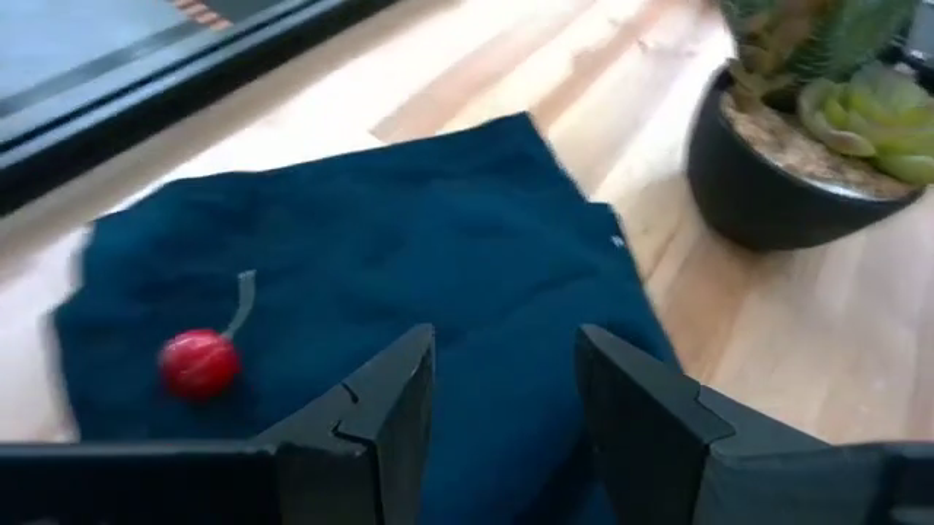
Question: Going 0.2 m along the direction the fingers point: short of the navy cloth at [410, 248] still? (Y/N)
Answer: N.

Question: which direction should the robot hand go, and how much, to face the cherry at [199, 362] straight on
(Unit: metres)
Answer: left: 0.100, down: 0.028

Question: Is the robot's tool lined up with the navy cloth at [410, 248], allowing 0.02 m of error? (Y/N)
Answer: N.

Question: In gripper-forward terms, how far away is the cherry at [199, 362] from the tips, in metres?
Answer: 0.039

